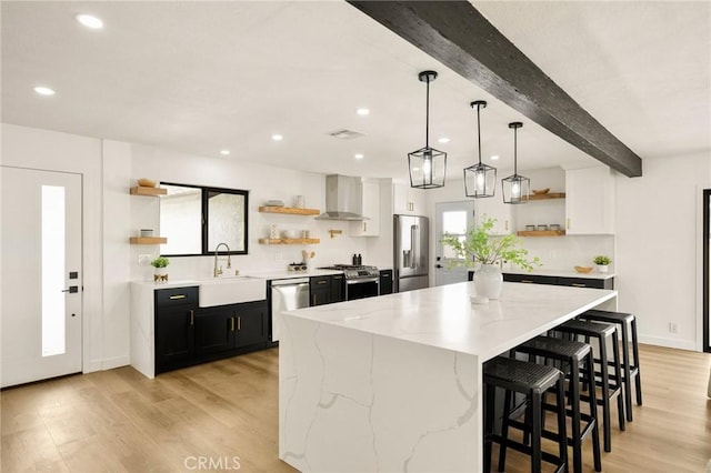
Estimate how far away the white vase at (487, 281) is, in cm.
306.8
